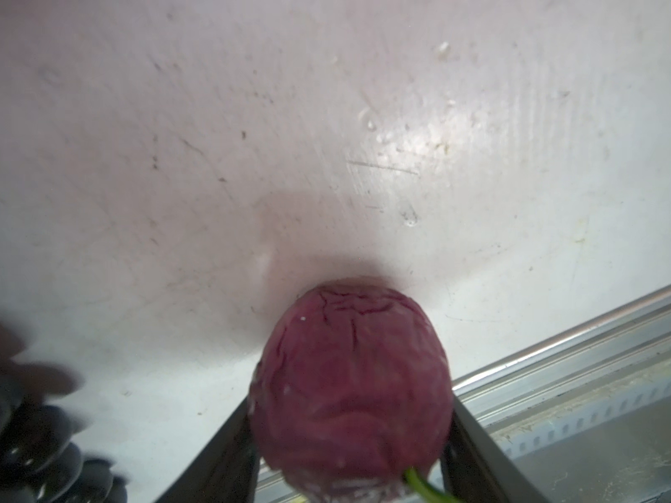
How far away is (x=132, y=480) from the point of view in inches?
5.79

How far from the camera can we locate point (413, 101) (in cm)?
7.1

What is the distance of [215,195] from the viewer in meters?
0.077

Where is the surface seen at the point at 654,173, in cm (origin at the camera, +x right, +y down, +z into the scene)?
(11.4, -2.6, 9.4)

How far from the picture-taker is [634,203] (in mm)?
100

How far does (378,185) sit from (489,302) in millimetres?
74

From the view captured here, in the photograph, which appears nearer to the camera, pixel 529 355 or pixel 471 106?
pixel 471 106

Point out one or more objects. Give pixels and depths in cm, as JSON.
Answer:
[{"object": "table", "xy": [336, 131], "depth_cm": 7.2}, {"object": "small purple ball", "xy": [350, 373], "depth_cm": 6.8}, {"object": "metal rail", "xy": [597, 349], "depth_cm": 15.3}]

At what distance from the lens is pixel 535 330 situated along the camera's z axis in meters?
0.134

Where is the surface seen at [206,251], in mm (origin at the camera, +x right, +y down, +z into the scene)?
(-38, 0, 85)

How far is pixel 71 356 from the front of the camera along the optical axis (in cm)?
9.9

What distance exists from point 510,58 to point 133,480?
0.225 m

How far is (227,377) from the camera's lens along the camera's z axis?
11.7 centimetres

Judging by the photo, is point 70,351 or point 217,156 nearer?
point 217,156

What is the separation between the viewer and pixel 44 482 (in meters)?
0.093

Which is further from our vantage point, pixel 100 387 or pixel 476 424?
pixel 100 387

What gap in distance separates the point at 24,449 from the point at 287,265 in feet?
0.291
